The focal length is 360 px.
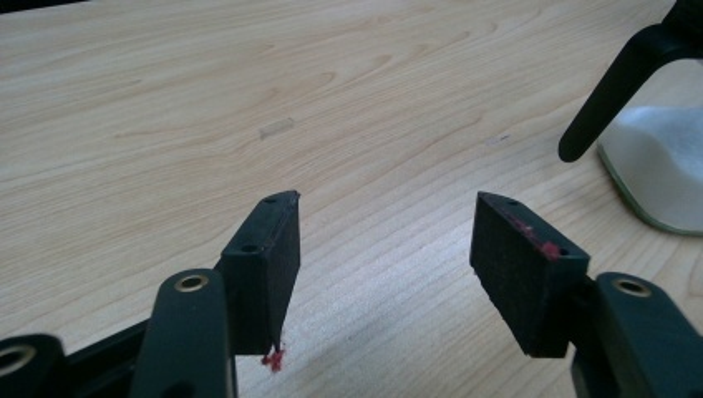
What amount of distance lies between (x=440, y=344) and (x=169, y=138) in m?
0.174

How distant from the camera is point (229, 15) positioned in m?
0.318

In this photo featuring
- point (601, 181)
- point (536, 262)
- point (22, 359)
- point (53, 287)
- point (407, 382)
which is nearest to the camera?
point (22, 359)

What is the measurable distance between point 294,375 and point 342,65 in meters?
0.210

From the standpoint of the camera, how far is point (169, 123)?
0.210 m

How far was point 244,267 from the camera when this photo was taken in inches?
2.76

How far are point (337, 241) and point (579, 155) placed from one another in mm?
115

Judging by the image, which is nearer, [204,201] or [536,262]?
[536,262]

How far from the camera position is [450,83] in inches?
9.64

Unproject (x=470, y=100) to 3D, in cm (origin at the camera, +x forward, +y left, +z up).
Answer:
(23.2, -7.6, 6.4)

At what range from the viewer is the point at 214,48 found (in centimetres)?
27.3

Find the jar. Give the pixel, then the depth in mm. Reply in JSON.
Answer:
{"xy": [662, 156], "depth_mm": 150}

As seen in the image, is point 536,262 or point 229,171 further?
point 229,171

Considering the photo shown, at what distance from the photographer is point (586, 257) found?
0.222 ft

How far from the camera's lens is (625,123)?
0.572ft

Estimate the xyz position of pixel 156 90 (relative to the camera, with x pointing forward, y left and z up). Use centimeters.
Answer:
(23.4, 12.8, 7.1)

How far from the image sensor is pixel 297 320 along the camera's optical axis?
0.430ft

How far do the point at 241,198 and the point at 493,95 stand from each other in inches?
6.82
